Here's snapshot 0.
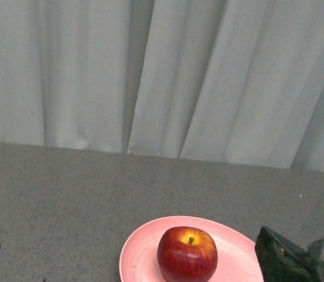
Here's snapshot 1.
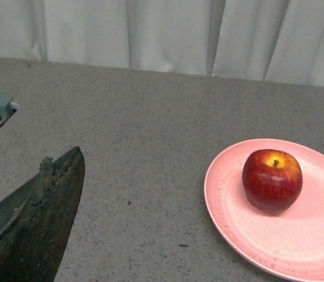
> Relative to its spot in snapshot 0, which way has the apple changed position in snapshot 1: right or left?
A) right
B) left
A)
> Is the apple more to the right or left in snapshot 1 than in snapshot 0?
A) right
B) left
A)
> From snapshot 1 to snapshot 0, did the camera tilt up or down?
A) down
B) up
B)
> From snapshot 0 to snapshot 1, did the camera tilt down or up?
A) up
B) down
B)
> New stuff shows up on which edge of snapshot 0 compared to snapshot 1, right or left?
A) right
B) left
A)
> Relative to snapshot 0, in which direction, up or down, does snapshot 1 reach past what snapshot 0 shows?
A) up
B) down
B)
